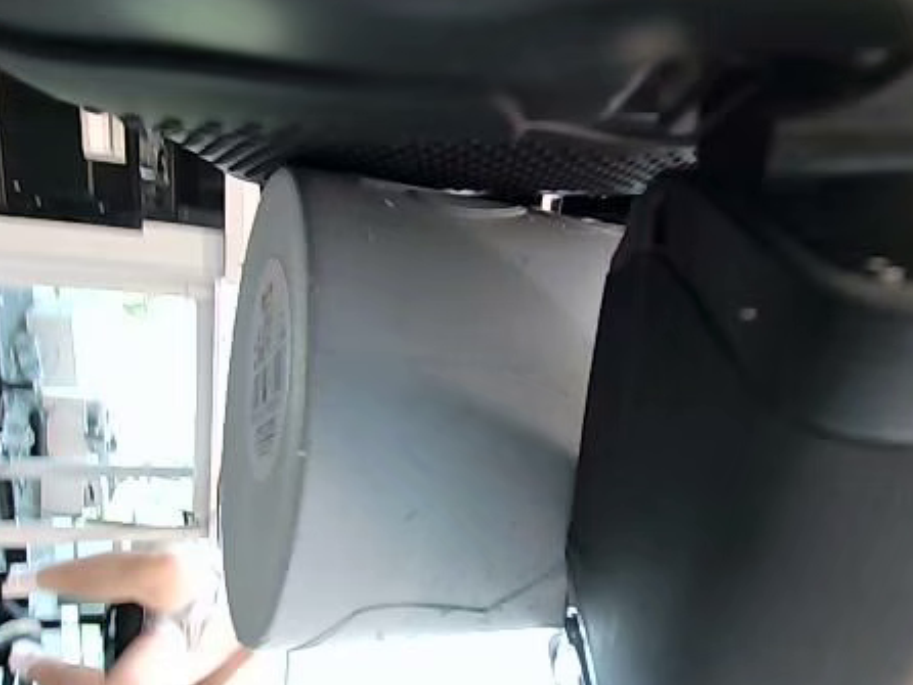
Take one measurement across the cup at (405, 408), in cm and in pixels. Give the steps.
Real size ≈ 5.3 cm
Edge pixels: (369, 632), (441, 194)
Size in pixels = sqrt((441 - 369)^2 + (632 - 194)^2) = 444 px
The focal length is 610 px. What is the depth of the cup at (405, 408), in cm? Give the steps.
Depth = focal length * real size / size in pixels = 610 * 5.3 / 444 = 7.3 cm
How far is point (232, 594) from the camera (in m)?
0.086
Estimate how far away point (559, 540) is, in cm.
7.1
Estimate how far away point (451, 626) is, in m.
0.069
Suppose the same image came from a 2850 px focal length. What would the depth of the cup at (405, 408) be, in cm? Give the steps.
Depth = focal length * real size / size in pixels = 2850 * 5.3 / 444 = 34.0 cm
